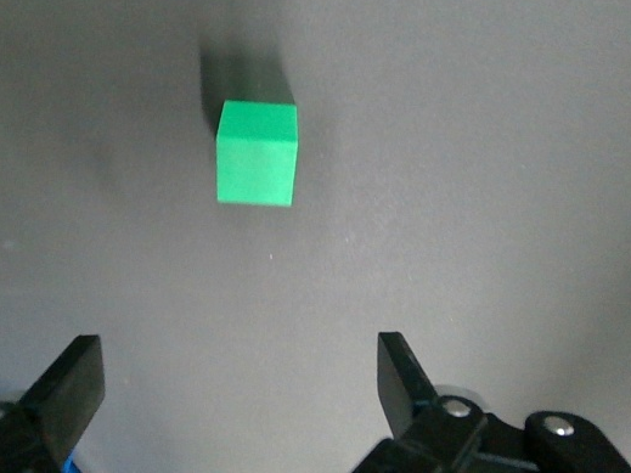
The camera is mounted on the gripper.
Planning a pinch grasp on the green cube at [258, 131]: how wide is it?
3 cm.
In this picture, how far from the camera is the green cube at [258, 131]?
20 cm.
